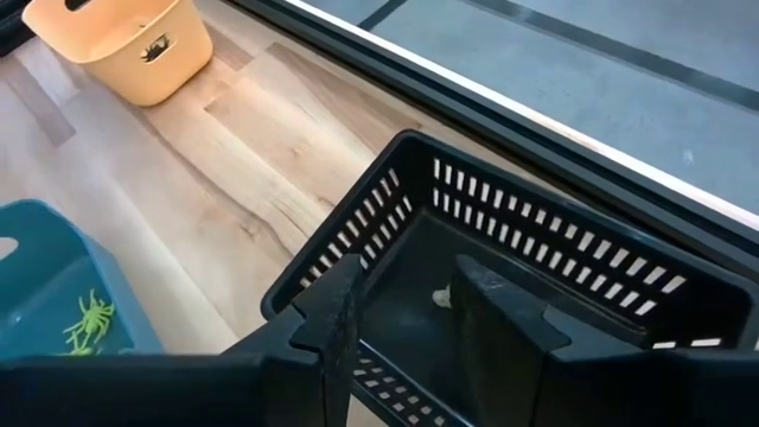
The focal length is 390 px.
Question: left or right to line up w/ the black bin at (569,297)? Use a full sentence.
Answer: With the gripper as reference, the black bin at (569,297) sits to the right.

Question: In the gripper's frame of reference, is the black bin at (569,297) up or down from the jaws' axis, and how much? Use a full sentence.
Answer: For the arm to point straight at the black bin at (569,297), its up/down shift in the gripper's frame is 50 millimetres down.

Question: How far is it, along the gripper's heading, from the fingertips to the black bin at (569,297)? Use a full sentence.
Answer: The forward distance from the fingertips along the tool axis to the black bin at (569,297) is 66 millimetres.

